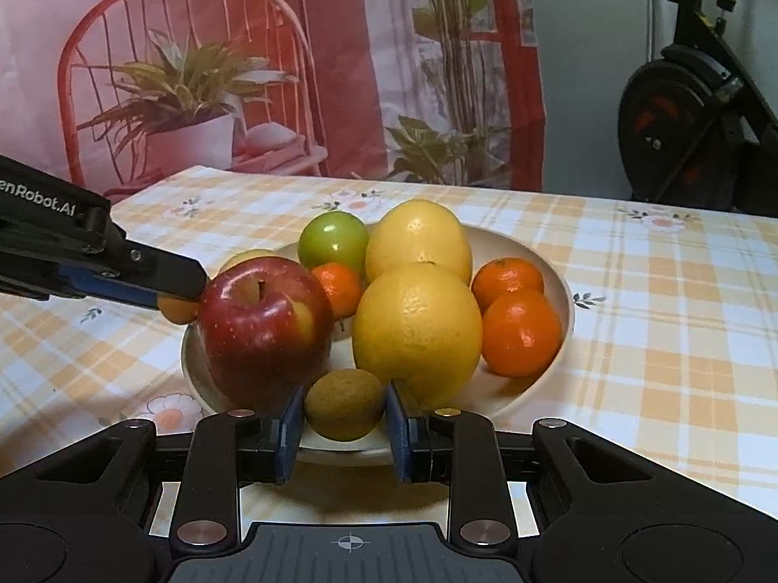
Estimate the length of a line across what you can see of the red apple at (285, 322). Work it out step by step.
Actual span: about 5.5 cm
Edge pixels: (204, 352), (330, 307)
Span in pixels = sqrt((330 - 204)^2 + (352 - 307)^2) = 134 px
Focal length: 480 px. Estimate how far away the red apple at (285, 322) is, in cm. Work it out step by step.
Distance = focal length * actual span / span in pixels = 480 * 5.5 / 134 = 19.7 cm
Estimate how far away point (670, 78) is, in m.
0.93
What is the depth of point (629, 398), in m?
0.18
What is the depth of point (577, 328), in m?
0.23
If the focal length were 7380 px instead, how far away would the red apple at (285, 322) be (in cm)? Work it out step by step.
Distance = focal length * actual span / span in pixels = 7380 * 5.5 / 134 = 302.9 cm
